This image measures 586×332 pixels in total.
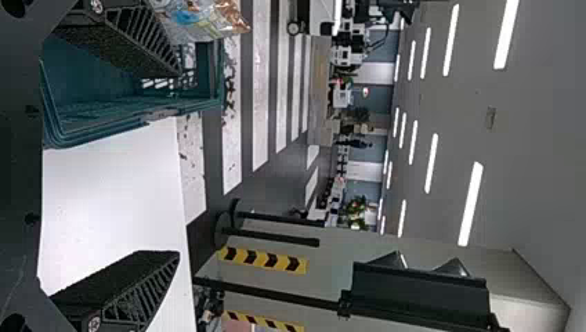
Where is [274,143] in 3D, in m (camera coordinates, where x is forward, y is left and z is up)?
(4.139, 0.258, 0.295)

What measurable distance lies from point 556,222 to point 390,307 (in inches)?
66.50

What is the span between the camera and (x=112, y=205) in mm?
485

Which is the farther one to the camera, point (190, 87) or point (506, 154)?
point (506, 154)

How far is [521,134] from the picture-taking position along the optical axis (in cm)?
290.9

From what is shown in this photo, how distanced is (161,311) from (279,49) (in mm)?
3795

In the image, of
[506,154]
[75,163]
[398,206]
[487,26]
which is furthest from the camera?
[398,206]

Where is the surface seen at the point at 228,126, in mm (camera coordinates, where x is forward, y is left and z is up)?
(2645, 567, 336)

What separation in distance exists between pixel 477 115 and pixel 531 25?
4.376 feet

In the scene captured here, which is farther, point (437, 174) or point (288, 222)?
point (437, 174)

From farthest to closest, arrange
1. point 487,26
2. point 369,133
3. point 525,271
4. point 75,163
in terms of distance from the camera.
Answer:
point 369,133, point 487,26, point 525,271, point 75,163

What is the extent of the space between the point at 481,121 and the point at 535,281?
220.4 centimetres

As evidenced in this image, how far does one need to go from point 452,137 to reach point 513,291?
3264 millimetres

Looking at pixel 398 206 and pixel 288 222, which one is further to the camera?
pixel 398 206

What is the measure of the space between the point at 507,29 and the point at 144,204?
421.6 cm

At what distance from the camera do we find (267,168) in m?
3.94

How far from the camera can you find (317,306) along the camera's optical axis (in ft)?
5.50

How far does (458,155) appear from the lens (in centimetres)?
467.5

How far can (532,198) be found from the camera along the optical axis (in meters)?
2.65

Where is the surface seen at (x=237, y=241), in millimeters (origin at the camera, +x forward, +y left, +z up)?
(2809, 526, -720)

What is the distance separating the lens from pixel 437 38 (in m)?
6.70

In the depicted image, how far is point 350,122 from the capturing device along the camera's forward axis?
12.66 metres

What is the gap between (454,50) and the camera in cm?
539.0
